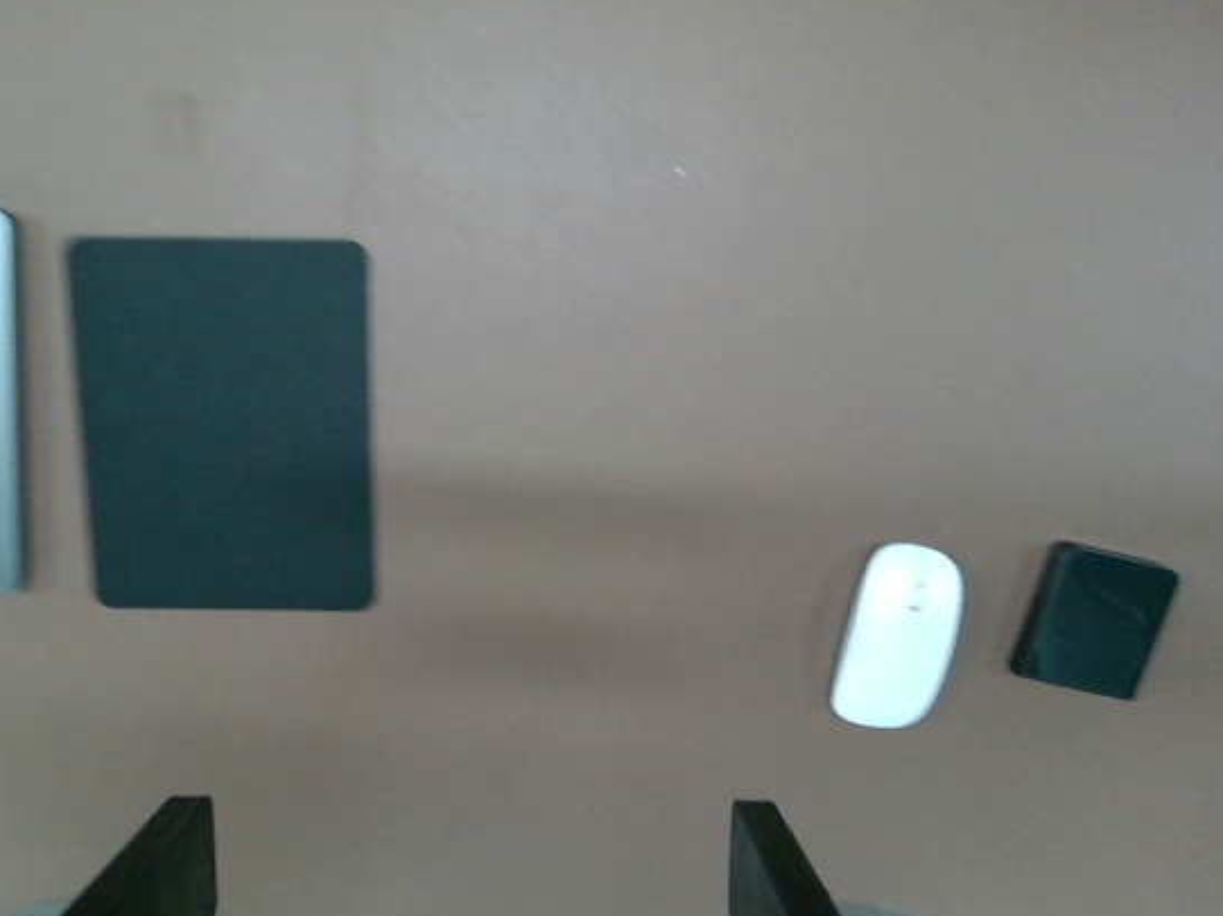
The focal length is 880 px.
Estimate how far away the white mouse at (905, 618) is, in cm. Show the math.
True size ≈ 11.1 cm
Endpoints: (875, 726), (926, 548)
Apparent size = √((926 - 875)² + (726 - 548)²) = 185 px
Distance = focal length × true size / apparent size = 880 × 11.1 / 185 = 52.8 cm
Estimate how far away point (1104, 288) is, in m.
0.481
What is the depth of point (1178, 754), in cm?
54.1
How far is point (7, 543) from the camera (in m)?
0.485
